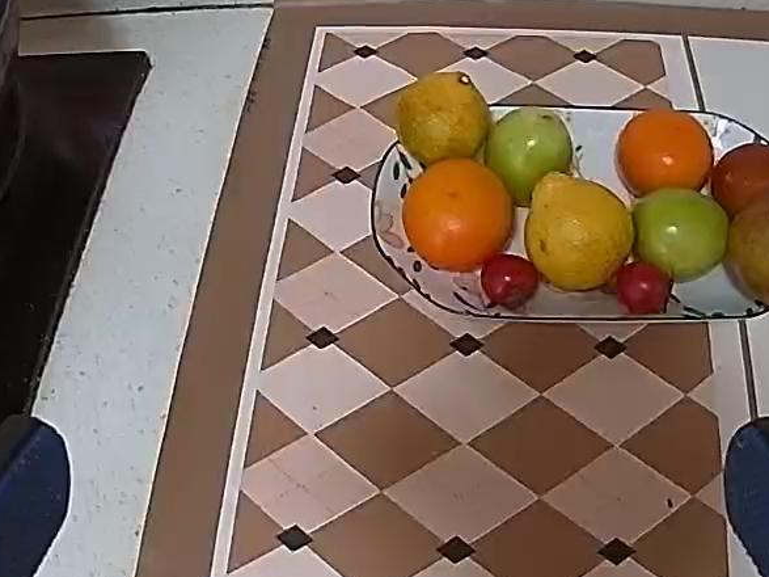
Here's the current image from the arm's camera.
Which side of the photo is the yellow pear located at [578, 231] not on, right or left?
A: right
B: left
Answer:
B: left
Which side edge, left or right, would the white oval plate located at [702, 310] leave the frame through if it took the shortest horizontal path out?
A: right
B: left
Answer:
A: right
